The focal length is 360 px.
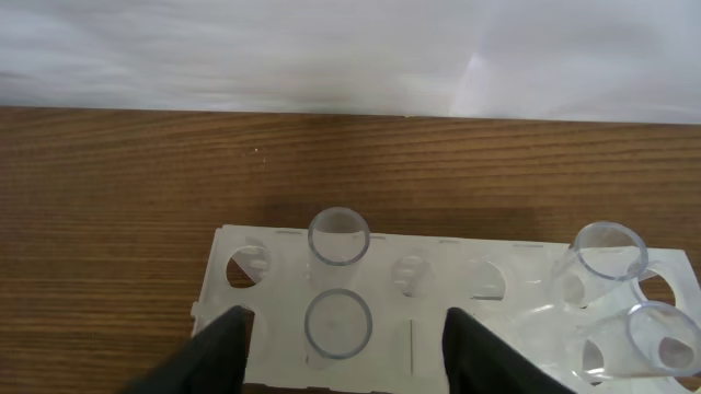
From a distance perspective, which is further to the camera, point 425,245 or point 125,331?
point 125,331

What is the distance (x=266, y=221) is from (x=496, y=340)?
189mm

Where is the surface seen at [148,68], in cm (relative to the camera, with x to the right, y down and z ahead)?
(-14.2, -9.5, 25.8)

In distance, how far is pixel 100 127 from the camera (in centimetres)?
28.4

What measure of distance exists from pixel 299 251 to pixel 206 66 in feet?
0.605

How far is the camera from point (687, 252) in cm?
23.1

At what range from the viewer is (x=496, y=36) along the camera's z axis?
223mm

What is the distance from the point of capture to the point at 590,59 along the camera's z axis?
23.6 centimetres

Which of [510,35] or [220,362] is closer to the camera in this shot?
[220,362]

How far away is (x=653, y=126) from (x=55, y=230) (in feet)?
1.489

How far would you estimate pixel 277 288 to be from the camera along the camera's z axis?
129 mm

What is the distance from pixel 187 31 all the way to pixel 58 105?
6.10 inches

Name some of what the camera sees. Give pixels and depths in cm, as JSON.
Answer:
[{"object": "rack", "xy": [439, 296], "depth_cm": 12.8}]

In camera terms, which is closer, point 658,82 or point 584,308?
point 584,308

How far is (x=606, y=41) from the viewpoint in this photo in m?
0.223

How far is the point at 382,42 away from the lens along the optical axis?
0.752ft

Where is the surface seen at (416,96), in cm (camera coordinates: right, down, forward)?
(5.6, -7.7, 27.0)

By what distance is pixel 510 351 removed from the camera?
0.071m
